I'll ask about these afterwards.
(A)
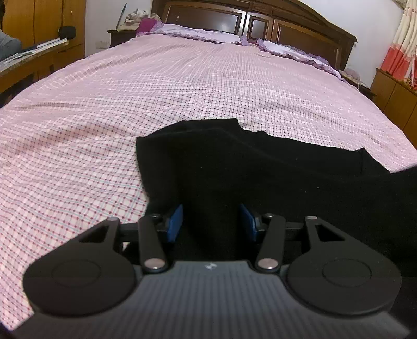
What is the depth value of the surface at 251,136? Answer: Looks like 27.1 centimetres.
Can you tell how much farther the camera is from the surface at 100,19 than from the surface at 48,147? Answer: Around 132.8 centimetres, I think.
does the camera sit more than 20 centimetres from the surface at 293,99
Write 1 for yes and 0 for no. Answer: 1
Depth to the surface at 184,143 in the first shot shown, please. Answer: Maybe 18.1 centimetres.
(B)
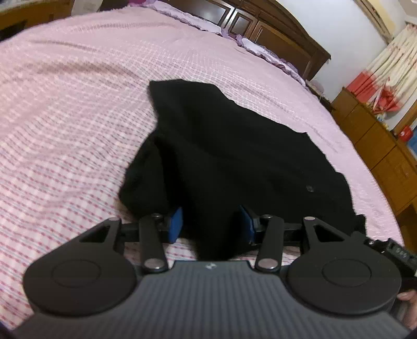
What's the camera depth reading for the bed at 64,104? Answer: 18.4 centimetres.
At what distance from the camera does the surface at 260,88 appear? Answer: The depth is 54.9 centimetres.
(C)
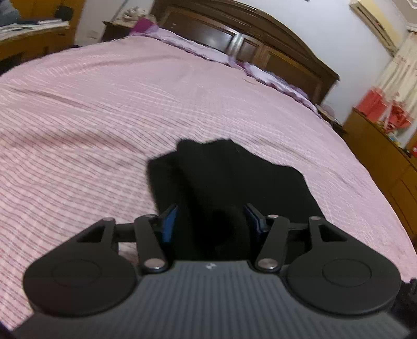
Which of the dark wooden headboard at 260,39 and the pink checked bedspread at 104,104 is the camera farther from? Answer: I'd go with the dark wooden headboard.
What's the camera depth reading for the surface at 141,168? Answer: Estimated at 23.2 centimetres.
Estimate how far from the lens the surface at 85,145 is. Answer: 21.4 centimetres or so.
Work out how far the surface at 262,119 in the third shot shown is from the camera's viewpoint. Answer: Close to 56.9 centimetres.
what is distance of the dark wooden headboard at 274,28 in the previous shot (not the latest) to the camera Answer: Roughly 164.5 centimetres from the viewpoint.
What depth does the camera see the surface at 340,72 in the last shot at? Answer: Roughly 182.3 centimetres.
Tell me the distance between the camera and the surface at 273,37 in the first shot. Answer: It's about 152.5 centimetres away.
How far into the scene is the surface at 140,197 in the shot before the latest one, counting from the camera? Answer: Close to 12.9 centimetres.
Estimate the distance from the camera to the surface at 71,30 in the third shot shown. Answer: 138.5 centimetres.
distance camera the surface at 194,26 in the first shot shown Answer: Roughly 151.7 centimetres.
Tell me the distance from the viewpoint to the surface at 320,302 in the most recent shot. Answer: Roughly 4.0 centimetres from the viewpoint.
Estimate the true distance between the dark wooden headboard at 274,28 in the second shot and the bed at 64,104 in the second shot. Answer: My estimate is 217.1 centimetres.
